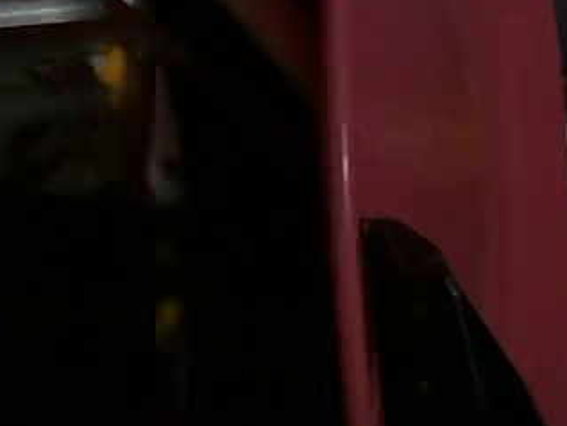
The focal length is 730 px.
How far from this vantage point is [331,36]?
0.066 metres

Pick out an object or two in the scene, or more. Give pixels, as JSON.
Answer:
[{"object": "plate", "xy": [431, 81]}]

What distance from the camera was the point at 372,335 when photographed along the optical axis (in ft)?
0.245

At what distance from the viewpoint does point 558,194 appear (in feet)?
0.719

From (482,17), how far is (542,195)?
0.061 meters

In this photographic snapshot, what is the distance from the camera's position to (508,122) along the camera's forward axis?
0.647 ft

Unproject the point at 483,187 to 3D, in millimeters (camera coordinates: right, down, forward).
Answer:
(51, -7, 186)

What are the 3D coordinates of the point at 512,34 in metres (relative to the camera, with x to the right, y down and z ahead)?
(0.063, -0.049, 0.196)

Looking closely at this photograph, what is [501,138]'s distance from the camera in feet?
0.642

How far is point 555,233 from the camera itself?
0.714 ft

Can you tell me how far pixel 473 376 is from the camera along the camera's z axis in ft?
0.231

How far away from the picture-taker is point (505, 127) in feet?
0.643
